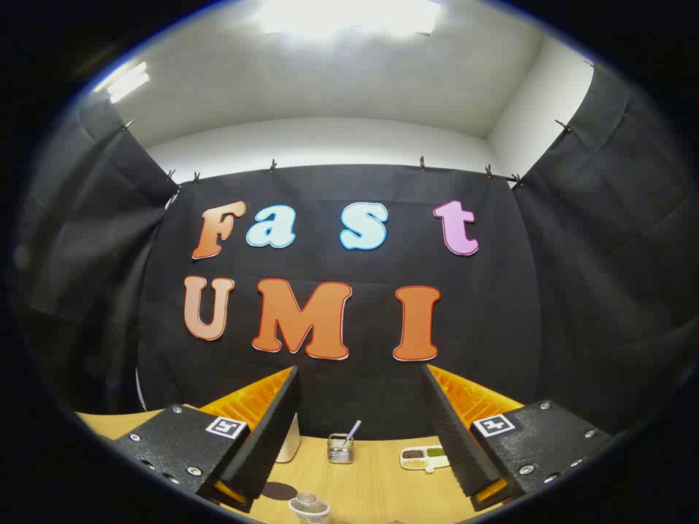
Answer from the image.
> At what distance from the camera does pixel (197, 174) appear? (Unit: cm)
154.9 centimetres.
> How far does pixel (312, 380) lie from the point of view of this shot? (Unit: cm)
67.0 centimetres.
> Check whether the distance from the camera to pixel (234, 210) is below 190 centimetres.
Yes.
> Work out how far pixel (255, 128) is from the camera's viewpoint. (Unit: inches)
72.5 inches.
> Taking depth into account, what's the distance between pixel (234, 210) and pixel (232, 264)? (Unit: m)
0.363 metres.
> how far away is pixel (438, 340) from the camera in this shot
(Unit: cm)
68.6 centimetres.
